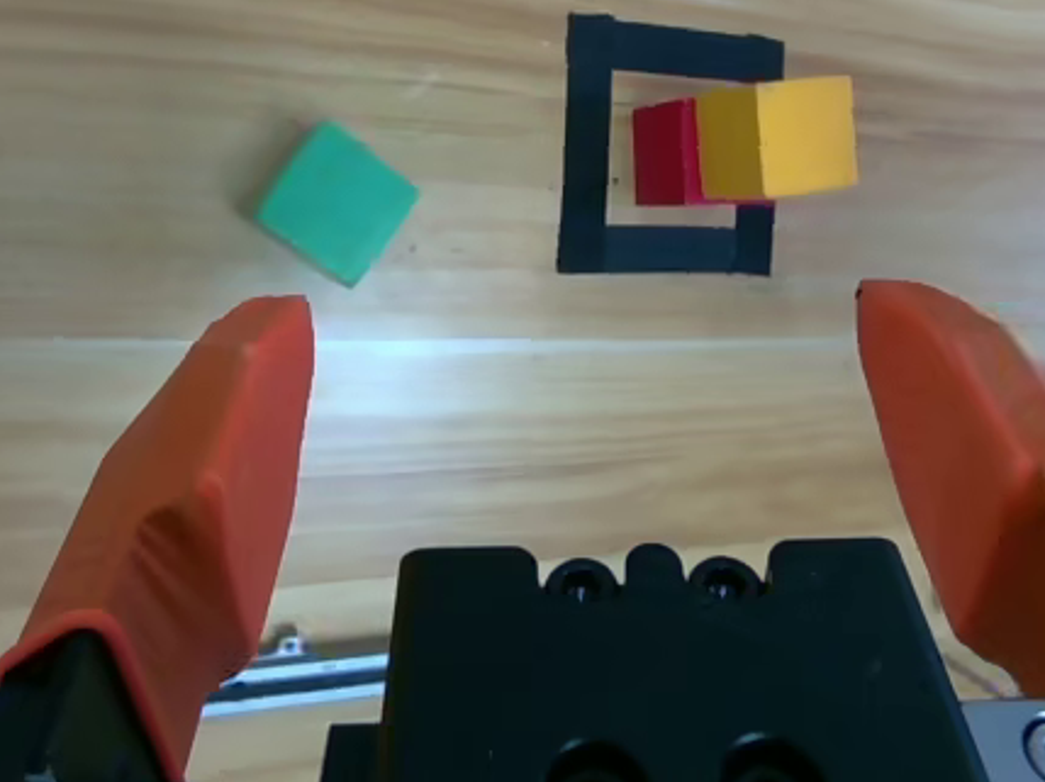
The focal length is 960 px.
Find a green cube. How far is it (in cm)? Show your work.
Pixel: (339, 203)
Edge pixels: (285, 166), (388, 240)
Span in the image = sqrt((388 - 285)^2 + (240 - 166)^2) = 127 px
Real span ≈ 4.1 cm
Depth = focal length * real span / span in the image = 960 * 4.1 / 127 = 31.0 cm
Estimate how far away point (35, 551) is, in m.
0.322
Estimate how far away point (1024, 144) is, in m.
0.471
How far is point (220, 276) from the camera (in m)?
0.339
